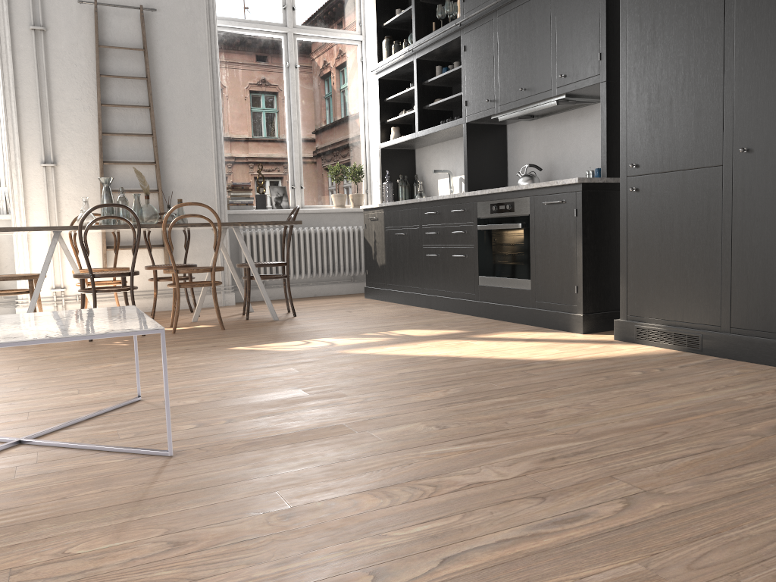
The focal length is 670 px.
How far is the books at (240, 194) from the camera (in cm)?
700.8
